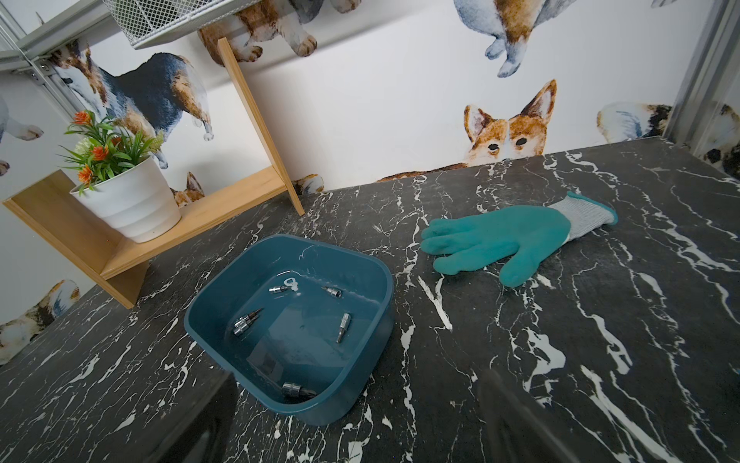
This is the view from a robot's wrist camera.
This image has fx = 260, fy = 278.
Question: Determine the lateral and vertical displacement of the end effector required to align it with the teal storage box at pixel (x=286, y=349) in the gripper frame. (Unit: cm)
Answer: left 9.0cm / down 16.8cm

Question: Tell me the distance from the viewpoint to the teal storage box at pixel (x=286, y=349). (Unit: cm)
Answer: around 31.3cm

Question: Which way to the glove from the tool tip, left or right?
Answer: right

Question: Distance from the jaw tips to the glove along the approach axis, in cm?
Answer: around 22.7cm

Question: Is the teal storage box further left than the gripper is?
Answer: yes

